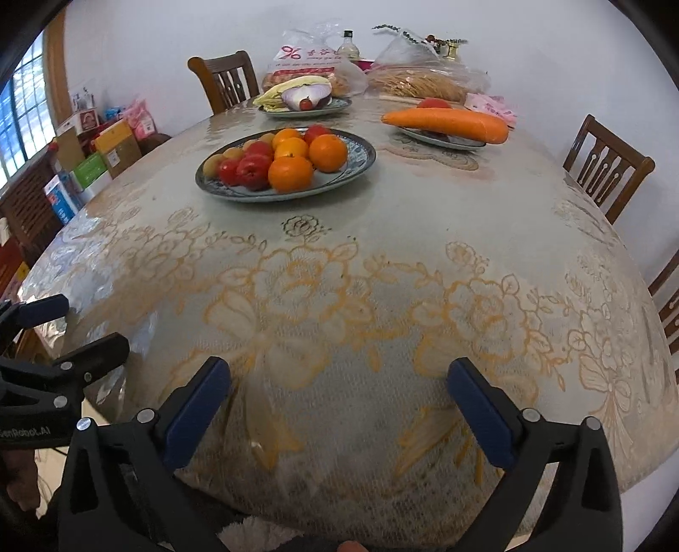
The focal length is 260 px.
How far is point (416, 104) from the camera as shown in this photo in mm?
510

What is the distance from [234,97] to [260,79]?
0.383m

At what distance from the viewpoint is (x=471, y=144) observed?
29.5 centimetres

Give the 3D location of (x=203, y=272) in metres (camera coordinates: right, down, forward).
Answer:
(-0.088, -0.008, 0.152)

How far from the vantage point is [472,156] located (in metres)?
0.293

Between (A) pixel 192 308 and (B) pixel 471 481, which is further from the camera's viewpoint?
(A) pixel 192 308

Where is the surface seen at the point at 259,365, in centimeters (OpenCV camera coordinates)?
(-3.8, 3.8, 11.5)

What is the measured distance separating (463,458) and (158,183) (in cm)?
37.8

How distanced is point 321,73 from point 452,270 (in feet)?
1.985

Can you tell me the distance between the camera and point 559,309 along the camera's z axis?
0.135 metres

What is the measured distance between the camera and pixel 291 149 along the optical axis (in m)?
0.204

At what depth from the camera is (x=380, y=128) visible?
1.130 feet

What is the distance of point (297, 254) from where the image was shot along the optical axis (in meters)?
0.162

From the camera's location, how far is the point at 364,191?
21.3 cm

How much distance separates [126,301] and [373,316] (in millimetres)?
165

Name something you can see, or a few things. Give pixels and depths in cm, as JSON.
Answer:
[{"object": "oval blue-patterned plate", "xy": [366, 158], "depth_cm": 22.6}, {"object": "big carrot", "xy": [446, 123], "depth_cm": 27.8}]

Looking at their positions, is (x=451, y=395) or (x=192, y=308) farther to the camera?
(x=192, y=308)

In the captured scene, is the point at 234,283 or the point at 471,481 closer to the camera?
the point at 471,481
